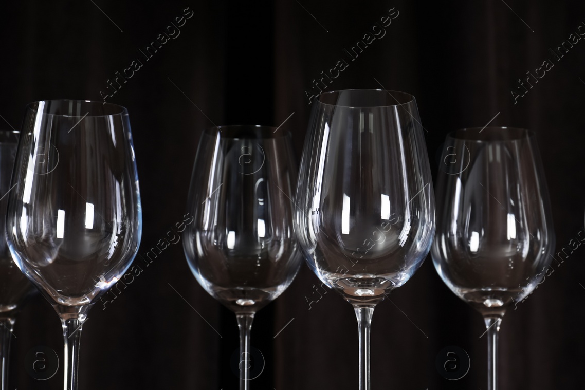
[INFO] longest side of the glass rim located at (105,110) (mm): 58
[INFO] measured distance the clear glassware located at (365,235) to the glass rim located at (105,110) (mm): 168
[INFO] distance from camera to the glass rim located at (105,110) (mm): 729
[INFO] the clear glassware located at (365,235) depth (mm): 694
